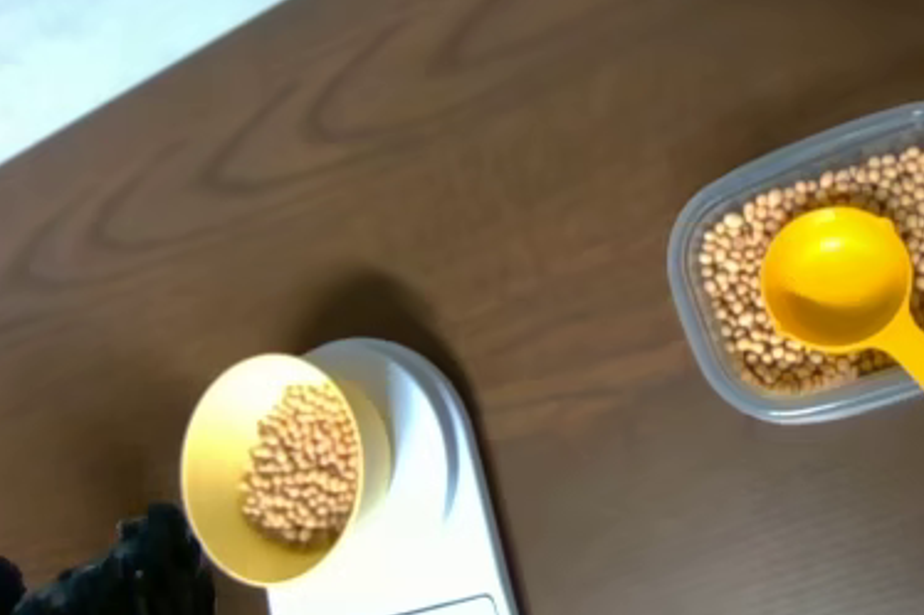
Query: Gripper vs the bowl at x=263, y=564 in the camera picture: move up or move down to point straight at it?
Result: Down
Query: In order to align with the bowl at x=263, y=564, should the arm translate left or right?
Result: Left
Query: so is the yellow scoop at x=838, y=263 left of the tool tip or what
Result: No
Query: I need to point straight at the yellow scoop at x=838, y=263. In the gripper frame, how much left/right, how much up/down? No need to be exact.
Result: Right 5 inches; down 3 inches
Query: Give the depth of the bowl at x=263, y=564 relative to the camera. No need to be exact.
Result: ~17 inches
